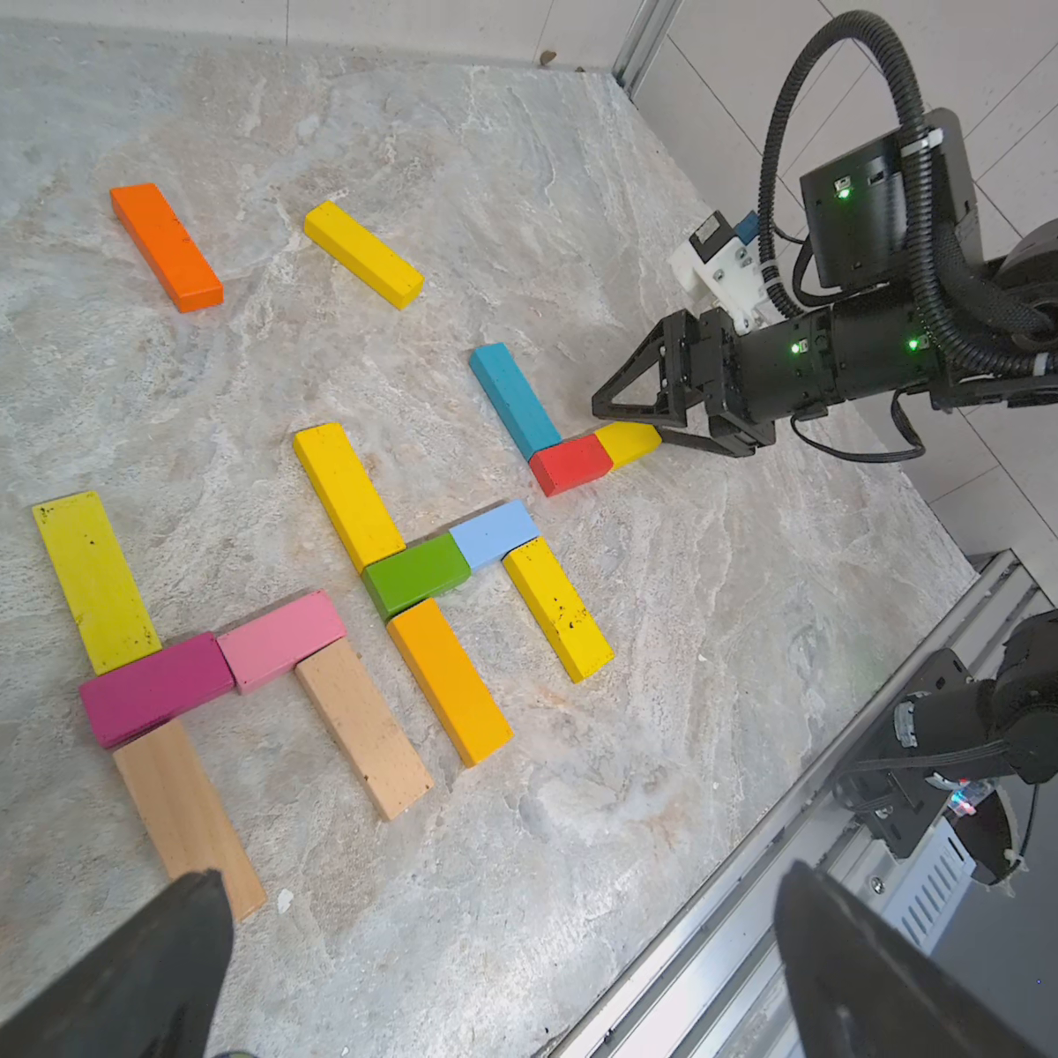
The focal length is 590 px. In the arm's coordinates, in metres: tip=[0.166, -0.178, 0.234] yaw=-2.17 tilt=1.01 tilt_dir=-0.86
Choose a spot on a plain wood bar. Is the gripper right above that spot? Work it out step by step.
Plain wood bar: pixel (182, 808)
Going straight down, the gripper lands at: (325, 889)
Error right in the image ~ -0.068 m
Error up in the image ~ 0.030 m
Image right, in the arm's axes = (cos(yaw), sin(yaw)) = (cos(-2.17), sin(-2.17)) = (-0.564, -0.826)
Image up, in the arm's axes = (-sin(yaw), cos(yaw)) = (0.826, -0.564)
Move = error right * image right + error up * image up = -0.068 * (-0.564, -0.826) + 0.030 * (0.826, -0.564) = (0.063, 0.039) m
Target = tip + move = (0.166, -0.178) + (0.063, 0.039) = (0.229, -0.139) m
Length of the move = sqrt(0.063**2 + 0.039**2) = 0.074 m
Lined up (within 0.02 m)? 0.074 >= 0.02, so no
